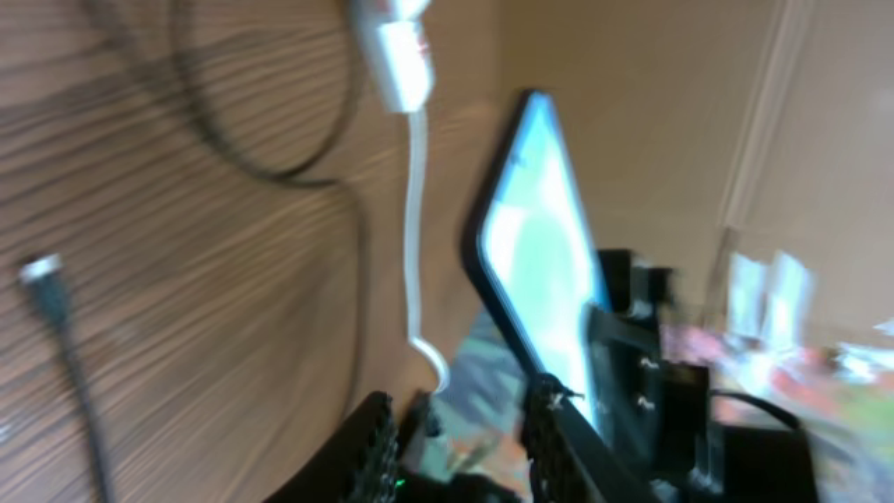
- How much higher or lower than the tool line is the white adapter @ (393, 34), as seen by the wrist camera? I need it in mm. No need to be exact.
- 69 mm up.
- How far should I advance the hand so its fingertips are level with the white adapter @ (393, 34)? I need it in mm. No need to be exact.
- 375 mm along the approach axis.
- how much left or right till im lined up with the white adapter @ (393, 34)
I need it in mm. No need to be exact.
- I'd say 49 mm to the left.
